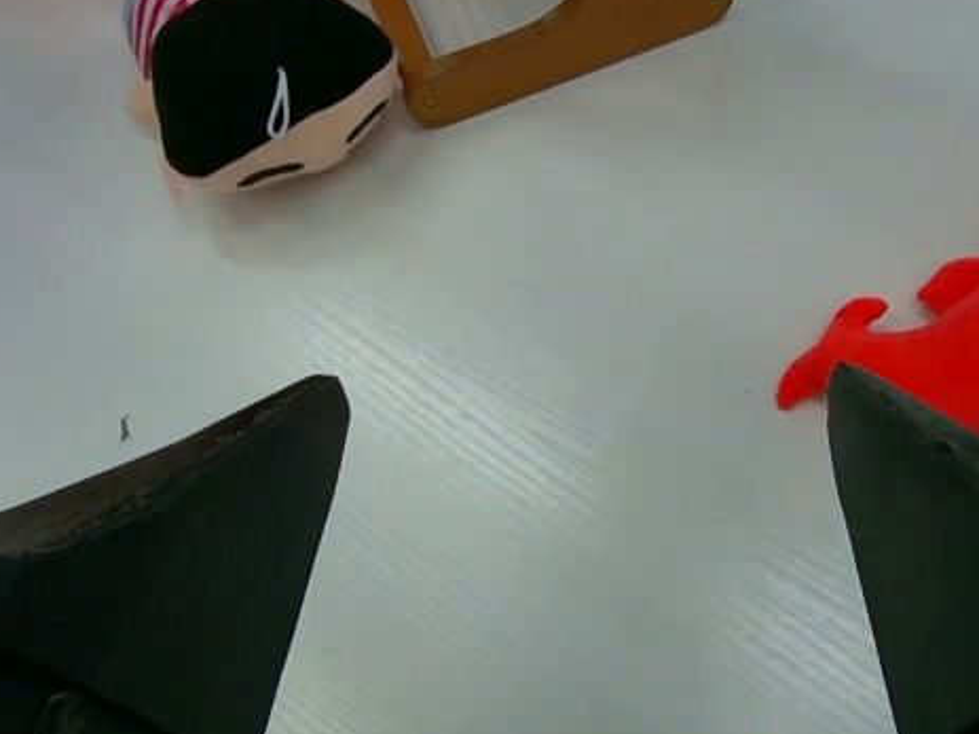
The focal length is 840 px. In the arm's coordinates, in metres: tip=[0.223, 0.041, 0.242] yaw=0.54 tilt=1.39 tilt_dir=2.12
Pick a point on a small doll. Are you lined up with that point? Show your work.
Small doll: at (267, 75)
Going straight down, the gripper lands at: (634, 596)
Gap right in the image ~ -0.155 m
Gap up in the image ~ 0.207 m
Image right, in the arm's axes = (cos(yaw), sin(yaw)) = (cos(0.54), sin(0.54)) = (0.858, 0.514)
Image up, in the arm's axes = (-sin(yaw), cos(yaw)) = (-0.514, 0.858)
Move = gap right * image right + gap up * image up = -0.155 * (0.858, 0.514) + 0.207 * (-0.514, 0.858) = (-0.239, 0.098) m
Goal = tip + move = (0.223, 0.041) + (-0.239, 0.098) = (-0.016, 0.139) m
Length of the move = sqrt((-0.239)**2 + 0.098**2) = 0.258 m
Lined up (within 0.02 m)? 0.258 >= 0.02, so no
